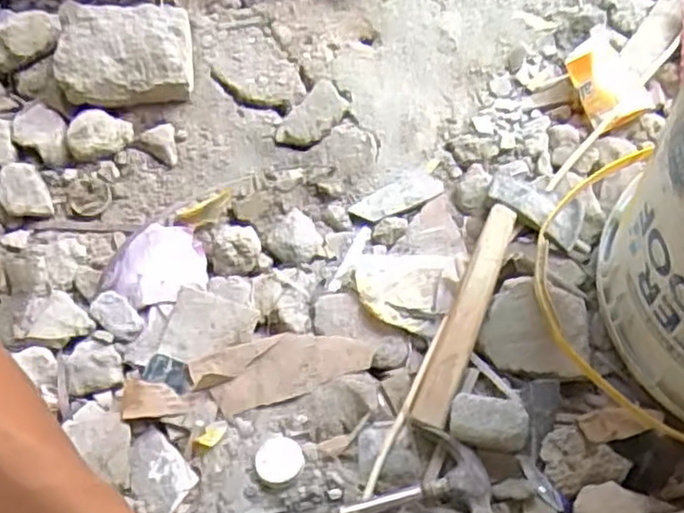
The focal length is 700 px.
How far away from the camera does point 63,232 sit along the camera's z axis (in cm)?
74.4

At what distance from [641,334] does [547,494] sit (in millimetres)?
158

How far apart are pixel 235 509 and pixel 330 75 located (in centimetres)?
48.8

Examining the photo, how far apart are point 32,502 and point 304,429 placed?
340 mm

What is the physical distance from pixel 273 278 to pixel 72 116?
299mm

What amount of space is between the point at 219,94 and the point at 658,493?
1.966 ft

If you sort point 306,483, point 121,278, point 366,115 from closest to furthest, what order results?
1. point 306,483
2. point 121,278
3. point 366,115

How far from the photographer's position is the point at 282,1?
855 mm

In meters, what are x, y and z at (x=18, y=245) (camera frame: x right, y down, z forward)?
(-0.340, -0.011, 0.738)

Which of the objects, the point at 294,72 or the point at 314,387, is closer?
the point at 314,387

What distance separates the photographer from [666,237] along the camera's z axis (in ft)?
1.666

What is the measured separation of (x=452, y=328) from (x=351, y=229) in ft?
0.532

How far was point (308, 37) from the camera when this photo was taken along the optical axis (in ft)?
2.742

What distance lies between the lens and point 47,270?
71.5 cm

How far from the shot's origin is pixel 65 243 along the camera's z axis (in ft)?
2.403

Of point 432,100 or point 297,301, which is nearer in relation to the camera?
point 297,301

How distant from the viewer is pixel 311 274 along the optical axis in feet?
2.341

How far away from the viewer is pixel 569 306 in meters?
0.630

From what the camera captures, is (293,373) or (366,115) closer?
(293,373)

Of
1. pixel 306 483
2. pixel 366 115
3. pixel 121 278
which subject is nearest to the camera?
pixel 306 483

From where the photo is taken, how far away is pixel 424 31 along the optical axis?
0.874 meters

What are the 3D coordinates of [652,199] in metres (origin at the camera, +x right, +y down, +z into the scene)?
(0.239, -0.044, 0.533)

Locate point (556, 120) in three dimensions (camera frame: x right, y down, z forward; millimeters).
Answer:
(245, -155, 794)
